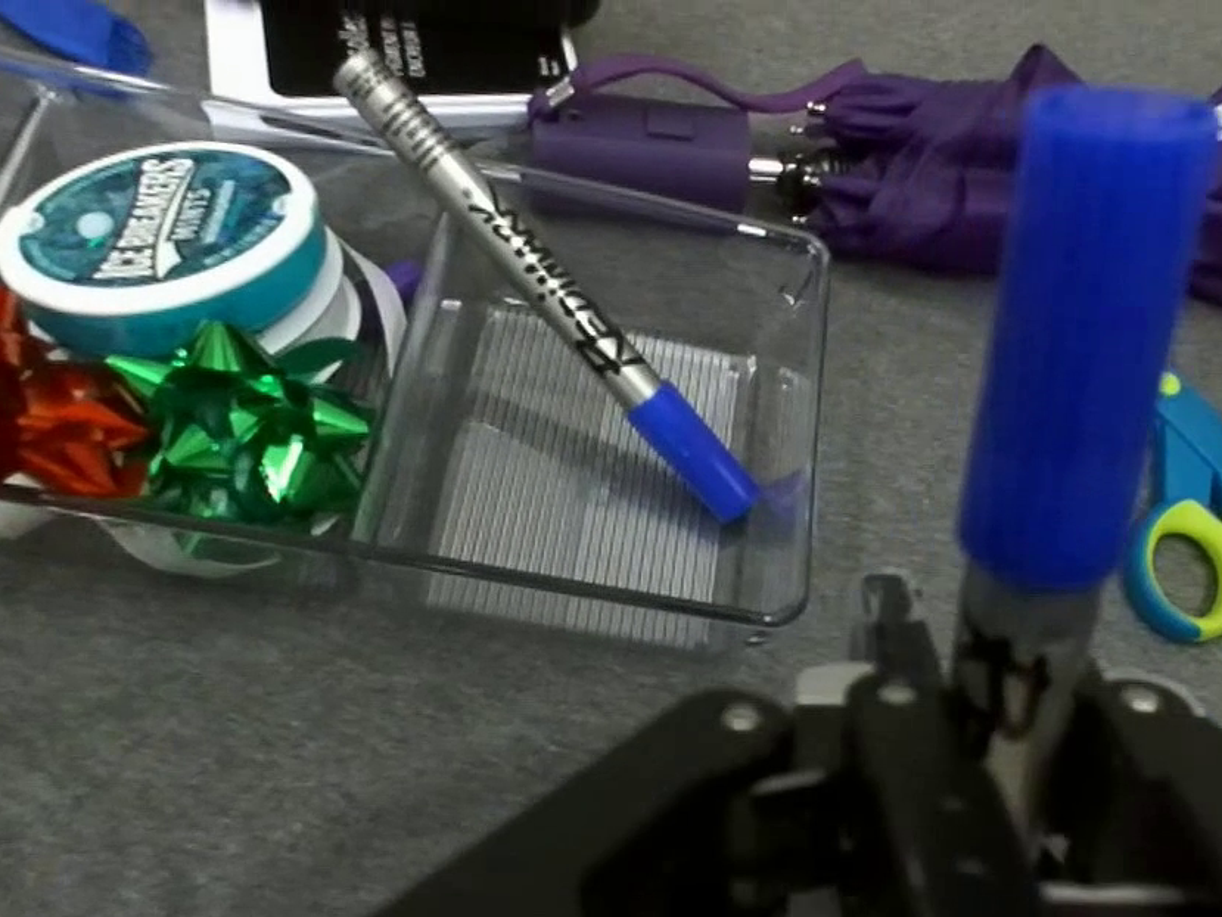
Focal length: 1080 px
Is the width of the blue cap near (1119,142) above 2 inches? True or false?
False
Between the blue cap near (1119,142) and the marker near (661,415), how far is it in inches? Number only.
8.8
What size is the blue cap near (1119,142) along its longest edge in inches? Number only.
2.1
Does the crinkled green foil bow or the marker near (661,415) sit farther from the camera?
marker
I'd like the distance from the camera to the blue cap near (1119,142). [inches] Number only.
4.0
